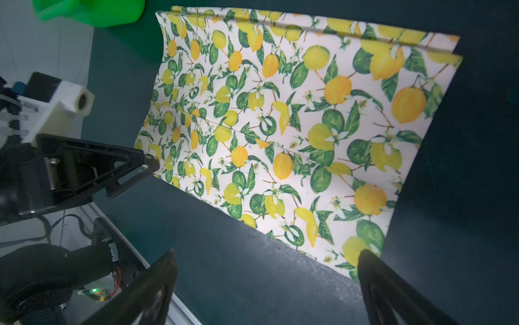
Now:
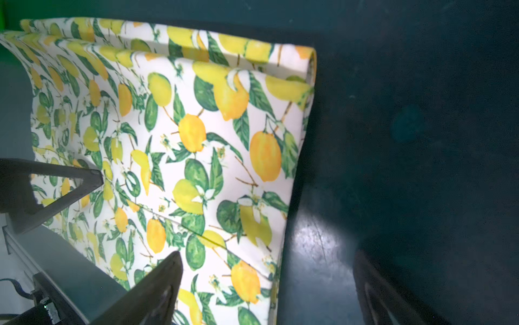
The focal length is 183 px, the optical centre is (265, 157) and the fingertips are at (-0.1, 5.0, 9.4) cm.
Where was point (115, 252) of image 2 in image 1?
[231, 182]
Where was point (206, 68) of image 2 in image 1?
[372, 42]
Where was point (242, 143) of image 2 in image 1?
[385, 96]
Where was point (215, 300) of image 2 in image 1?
[334, 217]
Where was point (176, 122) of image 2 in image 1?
[325, 81]
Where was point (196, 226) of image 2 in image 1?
[325, 159]
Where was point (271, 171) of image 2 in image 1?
[410, 115]
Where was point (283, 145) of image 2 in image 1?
[429, 95]
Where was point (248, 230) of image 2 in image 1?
[376, 161]
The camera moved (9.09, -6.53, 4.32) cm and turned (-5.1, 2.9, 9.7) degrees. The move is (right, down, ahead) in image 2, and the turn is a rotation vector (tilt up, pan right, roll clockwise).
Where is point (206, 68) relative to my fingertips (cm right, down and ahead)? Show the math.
Same point in image 1: (372, 42)
Lens distortion: small
With the camera's turn undone = (372, 42) rotated by (5.1, -2.9, -9.7) degrees = (344, 5)
Shift in x = 344 - 206 = 138 px
Pixels from centre = 344 - 265 = 79 px
Depth = (focal length · move right - pixels from centre · move ahead) / shift = (183 · 9.09 - 79 · 4.32) / 138 = (1663.47 - 341.28) / 138 = 1322.19 / 138 = 9.6 cm
Right of the camera ≈ -3.2 cm
Down from the camera ≈ -4.4 cm
Offset = (right, down, depth) - fingertips = (-3.2, -4.4, 9.6) - (-0.1, 5.0, 9.4) = (-3.1, -9.4, 0.2) cm
Between the fingers? no
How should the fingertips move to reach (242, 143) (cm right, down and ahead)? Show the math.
Same point in image 1: (385, 96)
Lens distortion: small
With the camera's turn undone = (385, 96) rotated by (5.1, -2.9, -9.7) degrees = (363, 60)
Shift in x = 363 - 242 = 121 px
Pixels from centre = 363 - 265 = 98 px
Depth = (focal length · move right - pixels from centre · move ahead) / shift = (183 · 9.09 - 98 · 4.32) / 121 = (1663.47 - 423.36) / 121 = 1240.11 / 121 = 10.2 cm
Right of the camera = (x - centre x) · depth / focal length = (242 - 265) · 10.2 / 183 = -1.3 cm
Down from the camera = (y - centre y) · depth / focal length = (143 - 157) · 10.2 / 183 = -0.8 cm
Offset = (right, down, depth) - fingertips = (-1.3, -0.8, 10.2) - (-0.1, 5.0, 9.4) = (-1.2, -5.8, 0.8) cm
Between the fingers? no
